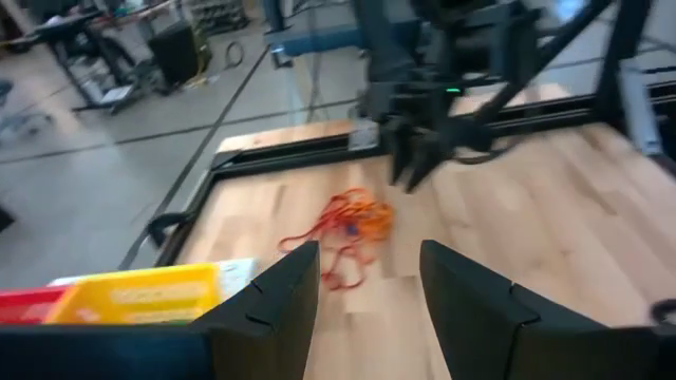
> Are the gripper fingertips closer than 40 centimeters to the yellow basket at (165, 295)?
Yes.
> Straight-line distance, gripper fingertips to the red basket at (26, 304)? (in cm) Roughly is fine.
Estimated at 29 centimeters.
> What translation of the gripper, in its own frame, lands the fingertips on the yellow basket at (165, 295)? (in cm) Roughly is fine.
It's 14 centimeters left, 10 centimeters down and 11 centimeters forward in the gripper's frame.
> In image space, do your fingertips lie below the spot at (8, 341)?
No.
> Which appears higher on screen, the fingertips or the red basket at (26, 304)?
The fingertips are higher in the image.
